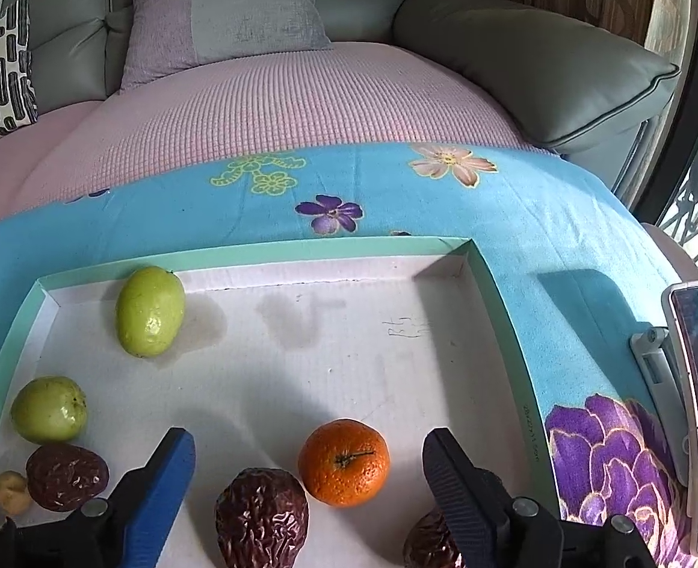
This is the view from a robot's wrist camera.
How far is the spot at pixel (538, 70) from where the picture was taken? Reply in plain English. Close to 39.6 cm.
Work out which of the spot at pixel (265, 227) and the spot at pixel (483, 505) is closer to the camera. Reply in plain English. The spot at pixel (483, 505) is the nearer one.
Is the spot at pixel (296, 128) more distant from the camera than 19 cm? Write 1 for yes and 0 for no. 1
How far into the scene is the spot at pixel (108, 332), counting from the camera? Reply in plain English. I'd say 19.5 cm.
